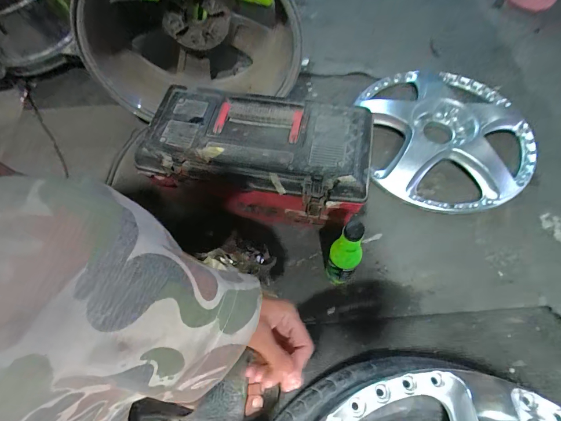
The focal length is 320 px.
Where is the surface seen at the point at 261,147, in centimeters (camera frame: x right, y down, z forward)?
(-3.4, -10.9, 55.6)

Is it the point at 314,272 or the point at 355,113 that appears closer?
the point at 355,113

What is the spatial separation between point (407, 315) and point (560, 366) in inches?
10.21

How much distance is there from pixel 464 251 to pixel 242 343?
25.50 inches

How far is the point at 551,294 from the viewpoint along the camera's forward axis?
0.620 metres

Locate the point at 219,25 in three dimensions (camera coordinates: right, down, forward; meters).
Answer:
(-0.143, -0.432, 0.751)

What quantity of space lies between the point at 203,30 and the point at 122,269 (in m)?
0.803

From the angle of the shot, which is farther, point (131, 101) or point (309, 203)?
point (131, 101)

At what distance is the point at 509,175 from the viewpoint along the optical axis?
2.368 ft

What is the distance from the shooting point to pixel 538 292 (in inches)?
24.58

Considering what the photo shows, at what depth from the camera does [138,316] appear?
13.6 cm

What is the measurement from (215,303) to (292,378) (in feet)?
0.725

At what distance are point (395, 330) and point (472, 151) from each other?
44.6 centimetres

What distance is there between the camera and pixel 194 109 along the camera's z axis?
2.045ft

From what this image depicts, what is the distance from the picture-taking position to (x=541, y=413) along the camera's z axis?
356 mm

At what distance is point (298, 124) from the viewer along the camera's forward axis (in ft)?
1.936

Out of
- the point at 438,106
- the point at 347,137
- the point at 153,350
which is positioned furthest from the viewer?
the point at 438,106

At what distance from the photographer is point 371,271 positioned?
65.6cm

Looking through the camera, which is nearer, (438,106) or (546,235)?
(546,235)

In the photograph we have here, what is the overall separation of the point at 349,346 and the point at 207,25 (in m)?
0.766

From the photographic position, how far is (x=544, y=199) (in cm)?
71.5

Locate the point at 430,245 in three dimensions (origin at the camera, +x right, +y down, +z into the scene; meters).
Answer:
(0.318, 0.073, 0.684)

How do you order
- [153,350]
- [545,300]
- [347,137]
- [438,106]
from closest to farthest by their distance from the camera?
[153,350]
[347,137]
[545,300]
[438,106]
